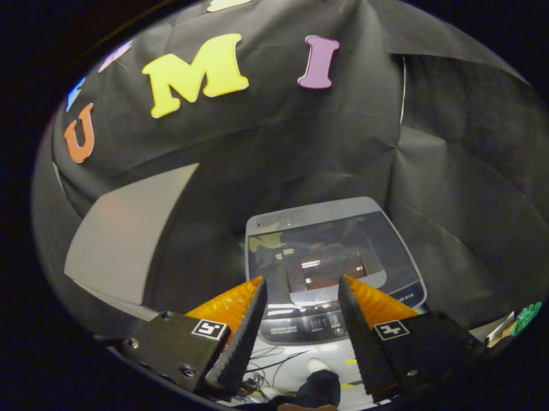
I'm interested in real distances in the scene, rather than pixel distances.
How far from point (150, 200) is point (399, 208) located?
2.791 ft

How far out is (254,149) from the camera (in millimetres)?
641

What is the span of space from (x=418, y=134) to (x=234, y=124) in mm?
656

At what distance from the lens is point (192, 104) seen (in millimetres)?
472

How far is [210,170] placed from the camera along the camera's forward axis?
0.67 metres

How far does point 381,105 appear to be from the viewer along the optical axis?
0.51 m

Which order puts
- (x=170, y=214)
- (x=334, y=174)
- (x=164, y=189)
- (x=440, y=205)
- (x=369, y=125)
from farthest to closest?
(x=334, y=174) → (x=369, y=125) → (x=440, y=205) → (x=164, y=189) → (x=170, y=214)

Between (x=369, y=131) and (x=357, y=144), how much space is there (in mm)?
83

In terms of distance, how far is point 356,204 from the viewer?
0.43 m

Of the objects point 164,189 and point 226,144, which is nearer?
point 164,189

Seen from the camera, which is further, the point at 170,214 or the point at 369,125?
the point at 369,125

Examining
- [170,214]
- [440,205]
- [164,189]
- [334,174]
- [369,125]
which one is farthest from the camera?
[334,174]

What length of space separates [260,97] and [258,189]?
42.1cm

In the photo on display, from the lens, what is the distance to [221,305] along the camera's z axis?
10.1cm

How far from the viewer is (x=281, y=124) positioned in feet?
1.92

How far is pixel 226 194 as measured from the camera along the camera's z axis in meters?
0.76

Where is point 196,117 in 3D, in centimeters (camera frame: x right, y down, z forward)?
(-27.8, -33.5, 51.0)

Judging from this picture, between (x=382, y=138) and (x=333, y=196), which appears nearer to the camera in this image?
(x=382, y=138)

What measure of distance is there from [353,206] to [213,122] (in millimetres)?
535

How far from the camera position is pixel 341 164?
27.99 inches

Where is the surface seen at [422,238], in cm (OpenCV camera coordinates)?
(57.0, 15.0, 53.5)

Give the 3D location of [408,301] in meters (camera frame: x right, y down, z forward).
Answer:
(0.255, 0.226, 0.244)

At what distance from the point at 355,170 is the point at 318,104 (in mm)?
356
